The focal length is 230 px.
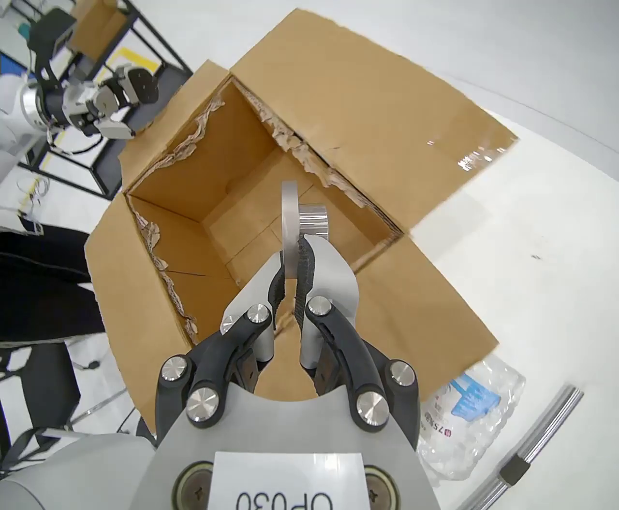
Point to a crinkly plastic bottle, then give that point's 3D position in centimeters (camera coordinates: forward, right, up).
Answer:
[466,411], at (23.1, 18.2, -17.4)

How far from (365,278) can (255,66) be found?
28.7 centimetres

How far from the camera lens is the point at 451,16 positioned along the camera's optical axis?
103.9cm

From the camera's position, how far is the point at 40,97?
0.974 feet

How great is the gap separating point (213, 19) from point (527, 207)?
2.585 m

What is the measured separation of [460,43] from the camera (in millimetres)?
997

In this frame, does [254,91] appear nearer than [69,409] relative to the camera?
Yes

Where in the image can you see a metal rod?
[544,432]

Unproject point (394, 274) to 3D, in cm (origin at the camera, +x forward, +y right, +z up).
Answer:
(18.9, 8.0, -2.2)

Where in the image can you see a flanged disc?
(304, 222)

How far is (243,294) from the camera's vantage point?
0.096m

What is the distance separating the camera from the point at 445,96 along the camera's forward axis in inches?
7.52

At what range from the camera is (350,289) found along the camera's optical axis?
0.088 m

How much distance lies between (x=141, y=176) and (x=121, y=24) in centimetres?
87.7

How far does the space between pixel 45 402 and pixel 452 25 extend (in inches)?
89.59

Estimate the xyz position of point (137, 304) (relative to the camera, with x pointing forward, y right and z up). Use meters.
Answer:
(0.283, -0.193, -0.070)

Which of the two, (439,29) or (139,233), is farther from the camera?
(439,29)

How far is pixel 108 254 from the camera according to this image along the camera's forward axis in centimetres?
32.4

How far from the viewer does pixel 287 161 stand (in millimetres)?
423

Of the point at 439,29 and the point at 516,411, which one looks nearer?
the point at 516,411
